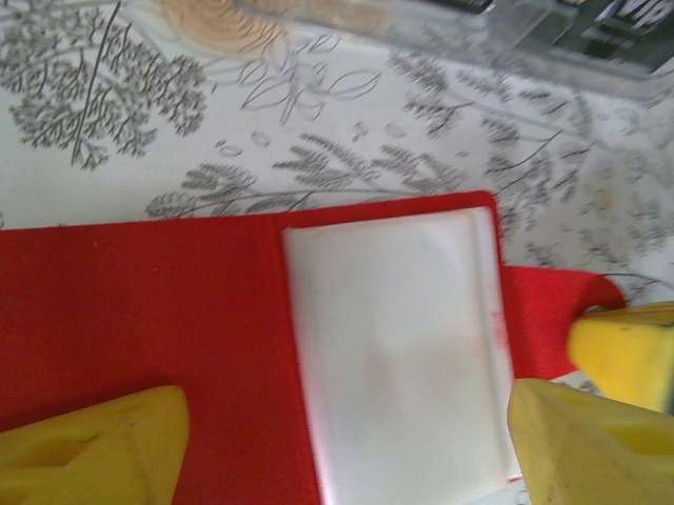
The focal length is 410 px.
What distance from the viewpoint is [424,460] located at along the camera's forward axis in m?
0.14

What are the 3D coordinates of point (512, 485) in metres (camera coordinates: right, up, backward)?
(0.064, -0.087, -0.152)

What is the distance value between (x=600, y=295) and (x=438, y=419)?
8.2cm

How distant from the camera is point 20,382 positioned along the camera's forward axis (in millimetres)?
95

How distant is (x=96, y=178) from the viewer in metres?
0.11

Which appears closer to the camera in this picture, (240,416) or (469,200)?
(240,416)

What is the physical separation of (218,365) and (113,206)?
0.168 feet

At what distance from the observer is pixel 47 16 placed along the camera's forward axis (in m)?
0.10

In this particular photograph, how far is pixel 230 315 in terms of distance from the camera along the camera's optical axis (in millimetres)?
115

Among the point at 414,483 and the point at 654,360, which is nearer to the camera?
the point at 654,360

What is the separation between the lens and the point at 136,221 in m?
0.11

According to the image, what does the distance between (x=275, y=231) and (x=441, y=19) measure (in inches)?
4.17

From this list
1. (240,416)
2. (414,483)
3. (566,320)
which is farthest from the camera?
(566,320)

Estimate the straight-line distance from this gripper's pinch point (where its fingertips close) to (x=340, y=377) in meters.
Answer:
0.04

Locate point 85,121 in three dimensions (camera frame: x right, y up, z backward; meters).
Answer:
(-0.067, 0.035, -0.107)

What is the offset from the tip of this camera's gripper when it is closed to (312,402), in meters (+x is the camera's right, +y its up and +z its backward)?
(-0.010, -0.011, -0.031)

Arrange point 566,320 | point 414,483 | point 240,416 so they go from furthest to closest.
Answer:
point 566,320, point 414,483, point 240,416

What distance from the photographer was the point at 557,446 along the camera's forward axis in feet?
0.24

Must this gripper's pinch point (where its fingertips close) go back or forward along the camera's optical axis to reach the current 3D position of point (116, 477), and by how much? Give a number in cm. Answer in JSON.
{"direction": "back", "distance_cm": 2.7}

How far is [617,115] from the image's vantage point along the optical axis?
0.628 feet

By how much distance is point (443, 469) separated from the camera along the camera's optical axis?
0.14 meters

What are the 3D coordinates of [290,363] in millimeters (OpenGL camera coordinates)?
(-15, -33, -121)

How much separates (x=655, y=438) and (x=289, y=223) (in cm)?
9.9

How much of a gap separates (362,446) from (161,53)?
0.13m

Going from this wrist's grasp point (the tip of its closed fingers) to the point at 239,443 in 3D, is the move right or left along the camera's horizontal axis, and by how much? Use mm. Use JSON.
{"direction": "left", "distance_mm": 30}

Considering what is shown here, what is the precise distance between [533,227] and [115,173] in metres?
0.15

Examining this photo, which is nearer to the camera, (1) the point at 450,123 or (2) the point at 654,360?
(2) the point at 654,360
